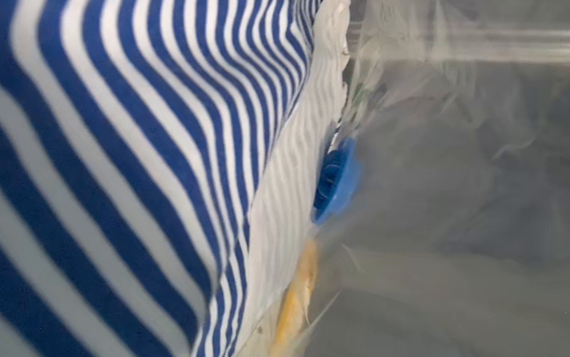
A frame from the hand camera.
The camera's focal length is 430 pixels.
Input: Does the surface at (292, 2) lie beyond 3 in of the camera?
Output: yes
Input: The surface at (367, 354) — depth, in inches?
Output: 23.1
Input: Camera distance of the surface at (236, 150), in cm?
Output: 12.6
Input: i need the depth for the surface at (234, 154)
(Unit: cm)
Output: 12.5
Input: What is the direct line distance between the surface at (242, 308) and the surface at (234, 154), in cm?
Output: 8.0
